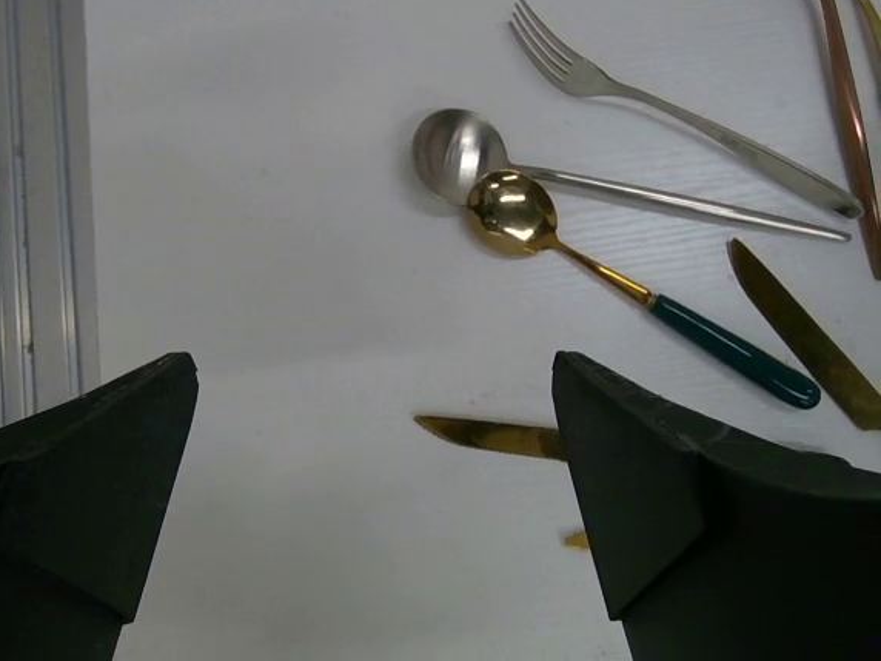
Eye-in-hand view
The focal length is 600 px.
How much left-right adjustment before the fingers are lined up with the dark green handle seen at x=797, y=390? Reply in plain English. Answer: Approximately 7.6 inches right.
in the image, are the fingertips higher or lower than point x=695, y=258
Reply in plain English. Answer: In the image, the fingertips appear lower than point x=695, y=258.
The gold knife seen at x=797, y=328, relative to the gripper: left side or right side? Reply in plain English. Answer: Right.
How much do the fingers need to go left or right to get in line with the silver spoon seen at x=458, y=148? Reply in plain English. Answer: 1.5 inches right.
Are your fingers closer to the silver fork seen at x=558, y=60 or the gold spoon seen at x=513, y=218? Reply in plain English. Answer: The gold spoon sits closer.
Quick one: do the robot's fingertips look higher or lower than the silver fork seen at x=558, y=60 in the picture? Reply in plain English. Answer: The robot's fingertips are lower in the picture.
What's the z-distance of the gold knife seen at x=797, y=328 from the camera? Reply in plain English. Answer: Somewhere near 11.1 inches.
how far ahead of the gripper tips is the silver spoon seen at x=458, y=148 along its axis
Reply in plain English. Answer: 6.2 inches in the pointing direction.
